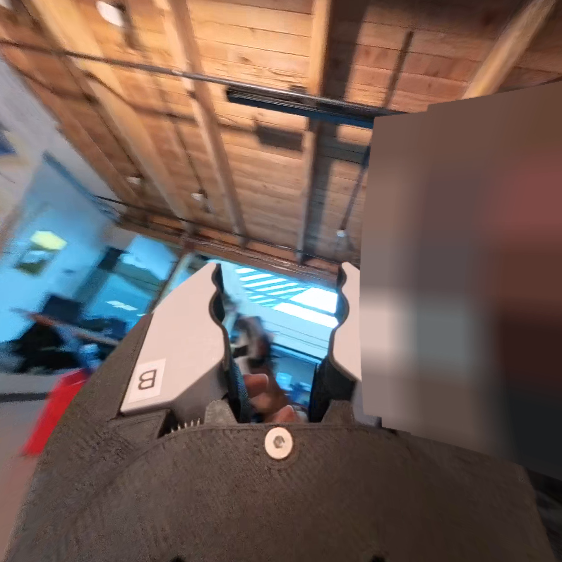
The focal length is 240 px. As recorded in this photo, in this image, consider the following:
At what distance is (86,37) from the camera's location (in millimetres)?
2402

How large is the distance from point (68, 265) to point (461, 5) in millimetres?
6497

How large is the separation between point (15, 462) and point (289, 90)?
2663mm

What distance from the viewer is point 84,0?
7.253ft

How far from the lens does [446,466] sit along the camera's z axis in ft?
0.160

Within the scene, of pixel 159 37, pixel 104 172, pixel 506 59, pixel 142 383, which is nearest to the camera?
pixel 142 383

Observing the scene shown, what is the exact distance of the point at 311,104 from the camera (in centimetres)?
204.0

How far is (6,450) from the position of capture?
1.046ft

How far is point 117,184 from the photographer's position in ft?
15.106

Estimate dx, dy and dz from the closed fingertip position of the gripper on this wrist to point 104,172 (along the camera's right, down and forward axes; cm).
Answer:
(-320.6, -196.0, 415.1)

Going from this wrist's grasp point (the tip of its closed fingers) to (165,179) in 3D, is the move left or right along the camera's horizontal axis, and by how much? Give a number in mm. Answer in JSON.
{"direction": "left", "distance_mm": 1961}

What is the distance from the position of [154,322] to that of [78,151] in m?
5.961

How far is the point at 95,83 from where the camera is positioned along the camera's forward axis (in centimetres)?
261.5

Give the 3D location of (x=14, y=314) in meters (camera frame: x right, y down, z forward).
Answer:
(-4.588, 0.573, 4.064)

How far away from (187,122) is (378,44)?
2.332 m

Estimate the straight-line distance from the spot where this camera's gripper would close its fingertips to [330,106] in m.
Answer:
2.420

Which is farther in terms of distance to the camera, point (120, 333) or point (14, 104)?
point (120, 333)

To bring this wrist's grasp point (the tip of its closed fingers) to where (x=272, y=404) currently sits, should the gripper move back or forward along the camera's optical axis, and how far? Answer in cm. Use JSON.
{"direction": "forward", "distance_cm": 16.3}

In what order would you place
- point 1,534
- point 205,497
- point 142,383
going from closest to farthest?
1. point 205,497
2. point 142,383
3. point 1,534

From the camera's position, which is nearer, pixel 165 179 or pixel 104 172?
pixel 165 179

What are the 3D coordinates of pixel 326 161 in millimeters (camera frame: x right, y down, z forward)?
(558, -1467, 2893)

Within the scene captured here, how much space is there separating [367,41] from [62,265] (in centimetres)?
591.1

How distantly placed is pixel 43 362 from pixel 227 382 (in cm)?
324.2

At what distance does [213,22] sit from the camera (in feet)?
6.730

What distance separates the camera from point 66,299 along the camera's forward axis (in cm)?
267.2

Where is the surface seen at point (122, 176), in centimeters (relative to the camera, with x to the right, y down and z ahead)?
(-308.7, -203.0, 460.1)

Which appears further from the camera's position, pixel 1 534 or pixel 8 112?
pixel 8 112
